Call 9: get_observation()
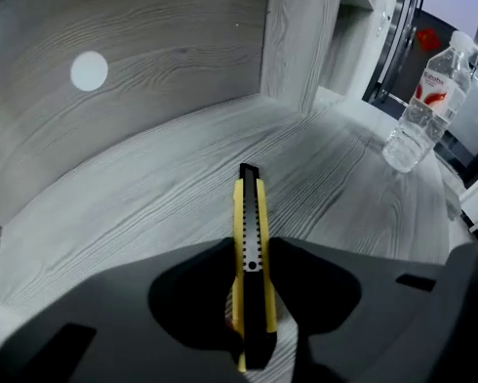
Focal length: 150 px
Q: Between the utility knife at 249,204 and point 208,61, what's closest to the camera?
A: The utility knife at 249,204
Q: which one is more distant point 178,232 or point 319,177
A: Point 319,177
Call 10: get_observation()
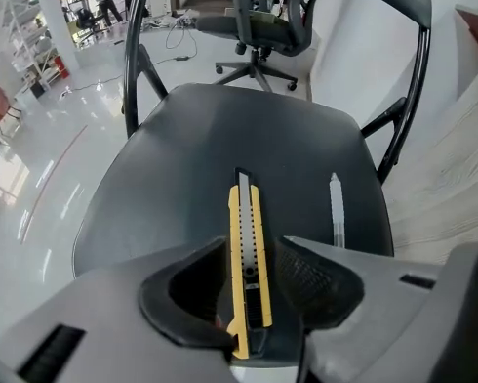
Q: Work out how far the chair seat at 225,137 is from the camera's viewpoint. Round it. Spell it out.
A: Eighteen centimetres
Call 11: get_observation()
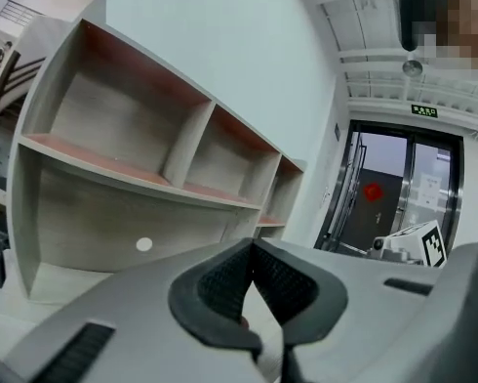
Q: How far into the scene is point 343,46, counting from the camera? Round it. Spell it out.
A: Eighty-nine centimetres
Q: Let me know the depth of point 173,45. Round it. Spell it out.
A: Twenty-six centimetres
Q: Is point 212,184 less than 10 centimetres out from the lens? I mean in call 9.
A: No
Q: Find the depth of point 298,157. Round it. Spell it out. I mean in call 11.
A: Eighty-seven centimetres
